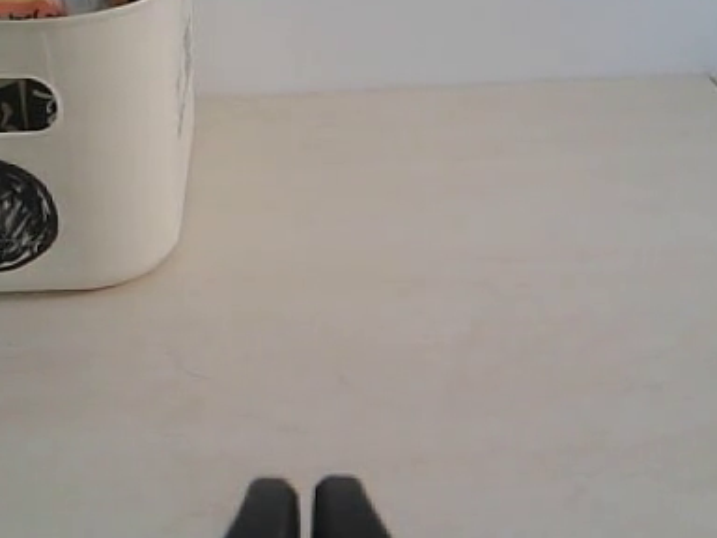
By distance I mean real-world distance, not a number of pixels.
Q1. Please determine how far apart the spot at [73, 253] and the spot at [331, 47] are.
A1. I get 28.7 centimetres.

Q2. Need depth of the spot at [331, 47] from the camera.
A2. It's roughly 65.6 centimetres from the lens.

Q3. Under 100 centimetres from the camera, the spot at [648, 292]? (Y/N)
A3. Y

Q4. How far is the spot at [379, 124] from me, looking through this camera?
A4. 62.8 centimetres or so.

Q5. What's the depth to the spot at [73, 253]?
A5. Roughly 44.1 centimetres from the viewpoint.

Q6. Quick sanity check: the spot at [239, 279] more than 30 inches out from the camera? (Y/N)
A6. N

